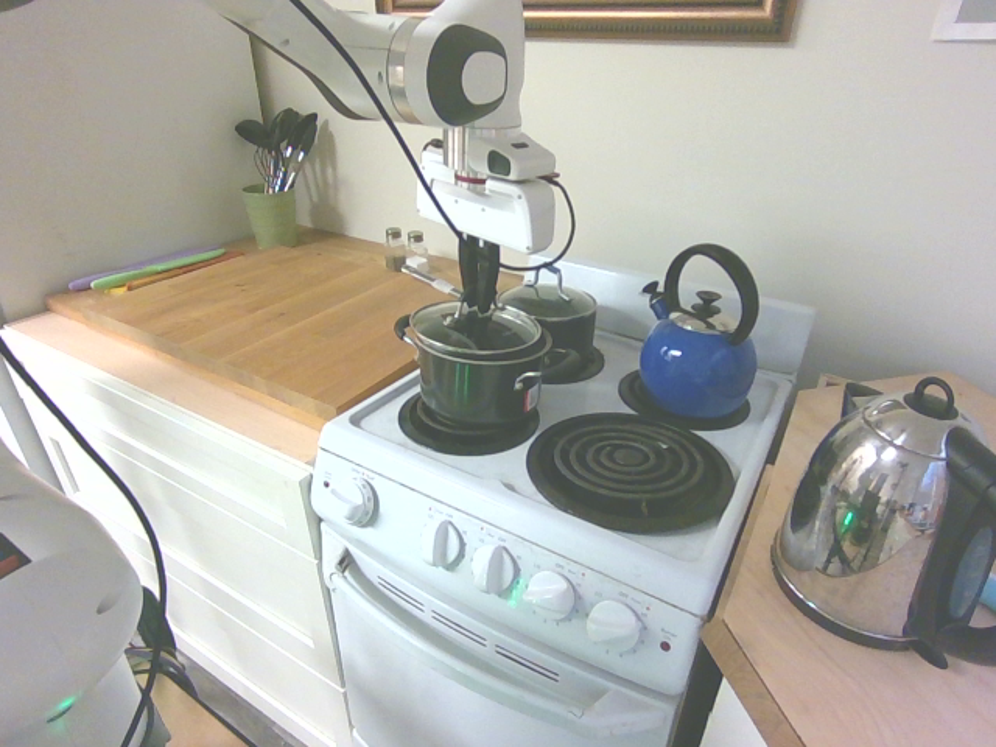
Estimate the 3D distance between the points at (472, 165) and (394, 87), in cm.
12.2
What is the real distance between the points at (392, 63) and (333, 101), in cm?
9.5
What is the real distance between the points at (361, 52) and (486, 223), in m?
0.214
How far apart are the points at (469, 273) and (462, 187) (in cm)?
10.3
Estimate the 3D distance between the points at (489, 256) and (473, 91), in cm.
20.4
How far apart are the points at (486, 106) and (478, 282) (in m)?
0.224
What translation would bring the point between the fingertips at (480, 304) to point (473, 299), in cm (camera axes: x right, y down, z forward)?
-0.8, -0.5, -0.6
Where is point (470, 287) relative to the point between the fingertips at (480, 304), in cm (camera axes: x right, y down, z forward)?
-1.1, -1.9, -1.6
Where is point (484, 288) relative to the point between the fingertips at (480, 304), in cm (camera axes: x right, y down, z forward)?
0.7, -1.6, -2.7
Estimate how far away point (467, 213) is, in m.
0.714
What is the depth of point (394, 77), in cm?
55.1
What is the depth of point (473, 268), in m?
0.754
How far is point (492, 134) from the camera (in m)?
0.640
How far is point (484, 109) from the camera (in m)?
0.580
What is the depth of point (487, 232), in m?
0.699
